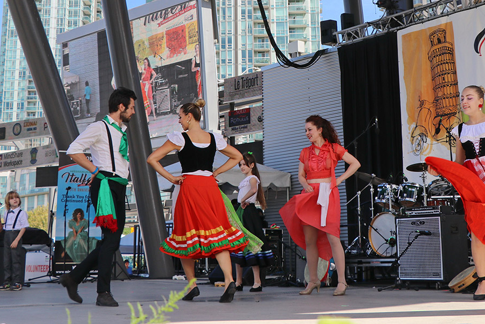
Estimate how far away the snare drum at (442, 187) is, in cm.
601.2
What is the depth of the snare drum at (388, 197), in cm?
642.6
